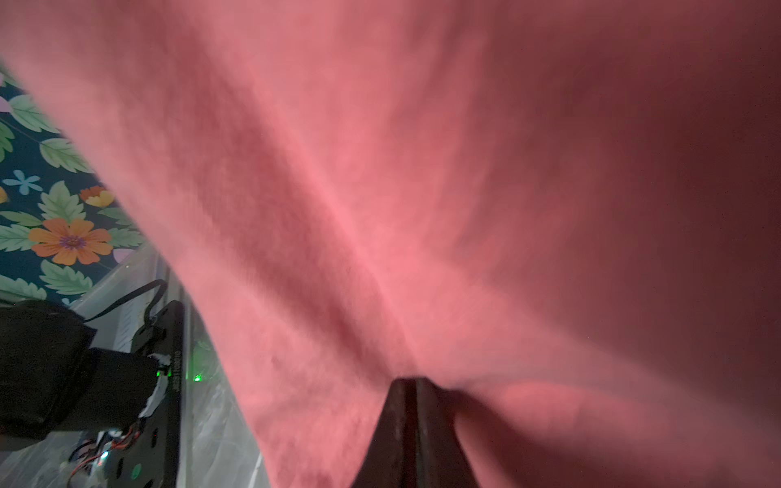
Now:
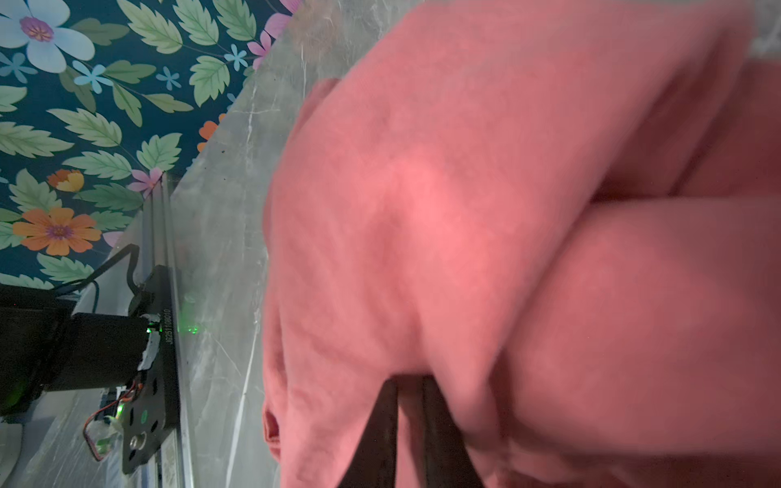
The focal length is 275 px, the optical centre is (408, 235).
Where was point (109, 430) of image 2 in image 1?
[89, 479]
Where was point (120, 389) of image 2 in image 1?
[111, 434]
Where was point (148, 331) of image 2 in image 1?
[157, 374]
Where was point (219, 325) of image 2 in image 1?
hidden
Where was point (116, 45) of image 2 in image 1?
hidden
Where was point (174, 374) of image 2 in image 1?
[176, 427]
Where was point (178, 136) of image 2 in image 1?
hidden
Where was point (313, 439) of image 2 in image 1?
out of view
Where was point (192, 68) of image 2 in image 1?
hidden
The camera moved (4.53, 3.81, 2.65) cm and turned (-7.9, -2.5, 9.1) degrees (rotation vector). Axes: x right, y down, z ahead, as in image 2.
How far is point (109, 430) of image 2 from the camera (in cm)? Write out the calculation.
Match in image 1: (89, 479)
Lens distortion: small, but non-square pixels can throw off triangulation
Estimated depth ≈ 26.3 cm
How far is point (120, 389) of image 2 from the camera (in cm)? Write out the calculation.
Match in image 1: (111, 434)
Lens distortion: small, but non-square pixels can throw off triangulation
Estimated depth ≈ 26.7 cm
